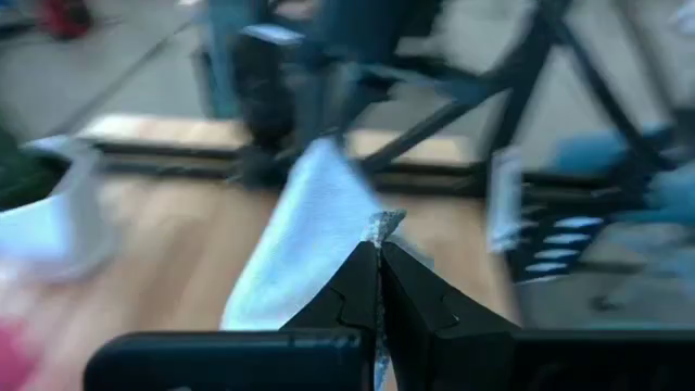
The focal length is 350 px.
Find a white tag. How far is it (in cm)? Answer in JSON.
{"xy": [505, 175], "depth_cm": 52.7}
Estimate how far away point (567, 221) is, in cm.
60.0
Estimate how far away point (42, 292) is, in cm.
44.6
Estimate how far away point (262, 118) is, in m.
0.52
